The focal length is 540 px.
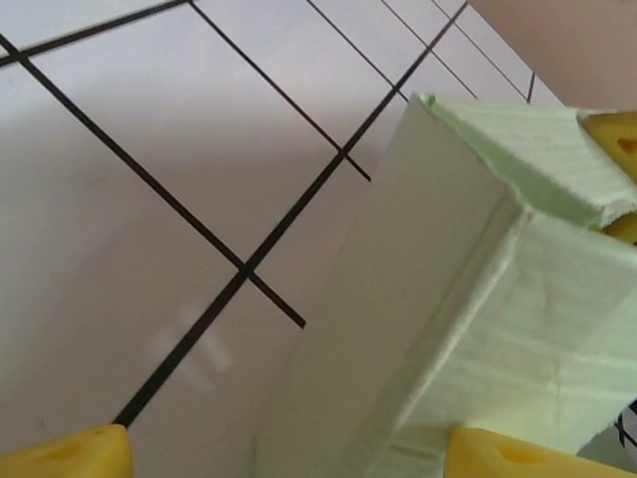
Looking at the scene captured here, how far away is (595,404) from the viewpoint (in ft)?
0.313

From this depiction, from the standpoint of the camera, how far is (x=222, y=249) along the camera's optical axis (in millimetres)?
178

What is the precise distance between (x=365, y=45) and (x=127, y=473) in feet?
1.000

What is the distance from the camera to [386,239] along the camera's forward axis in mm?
103

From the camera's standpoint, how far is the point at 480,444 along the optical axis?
8.4 cm

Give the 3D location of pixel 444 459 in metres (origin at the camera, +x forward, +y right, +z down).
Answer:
(0.095, 0.022, 0.039)

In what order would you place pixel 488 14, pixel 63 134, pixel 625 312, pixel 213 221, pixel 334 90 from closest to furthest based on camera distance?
pixel 625 312 < pixel 63 134 < pixel 213 221 < pixel 334 90 < pixel 488 14

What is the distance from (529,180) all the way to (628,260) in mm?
23

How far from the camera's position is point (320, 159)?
0.243 metres

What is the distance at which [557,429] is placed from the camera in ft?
0.315

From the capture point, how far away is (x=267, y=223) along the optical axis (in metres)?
0.199

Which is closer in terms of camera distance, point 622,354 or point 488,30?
point 622,354

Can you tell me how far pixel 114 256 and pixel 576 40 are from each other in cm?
59.2

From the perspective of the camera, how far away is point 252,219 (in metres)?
0.195

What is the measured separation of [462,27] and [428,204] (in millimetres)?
463

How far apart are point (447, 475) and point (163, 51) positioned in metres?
0.188

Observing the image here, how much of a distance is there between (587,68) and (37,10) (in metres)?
0.577

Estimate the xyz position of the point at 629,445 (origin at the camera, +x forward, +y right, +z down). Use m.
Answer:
(0.276, 0.155, 0.104)

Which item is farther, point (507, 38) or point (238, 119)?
point (507, 38)

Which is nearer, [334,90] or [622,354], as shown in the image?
[622,354]

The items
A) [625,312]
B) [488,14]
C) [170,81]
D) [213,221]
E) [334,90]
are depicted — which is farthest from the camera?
[488,14]

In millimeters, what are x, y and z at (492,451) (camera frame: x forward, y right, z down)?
(81, 26, 32)

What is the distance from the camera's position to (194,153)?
0.638ft
